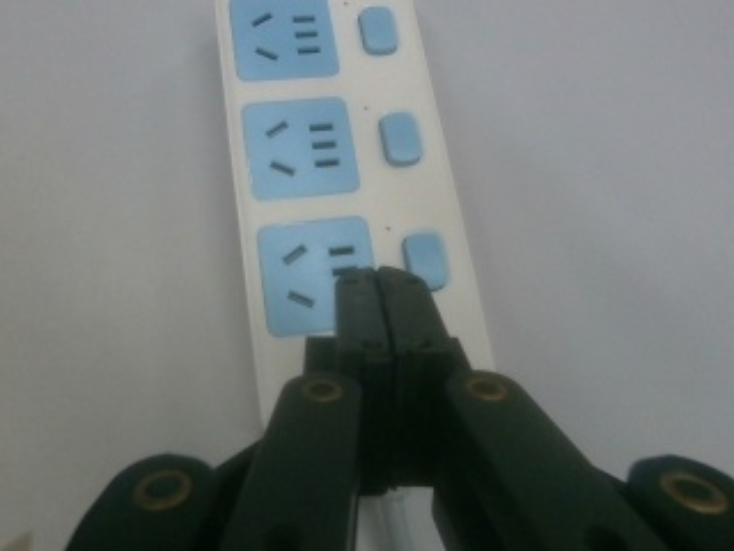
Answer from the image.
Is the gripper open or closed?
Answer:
It is closed.
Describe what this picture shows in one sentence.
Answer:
A black robot gripper is held over a white power strip with blue sockets and blue switches, which lies on a plain pale surface.
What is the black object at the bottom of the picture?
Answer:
It is a robot gripper with two jaws.
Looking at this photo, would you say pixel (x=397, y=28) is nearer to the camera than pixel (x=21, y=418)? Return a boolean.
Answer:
False
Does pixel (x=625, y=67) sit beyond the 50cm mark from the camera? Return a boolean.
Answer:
False
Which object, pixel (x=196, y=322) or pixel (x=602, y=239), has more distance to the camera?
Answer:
Pixel (x=602, y=239)
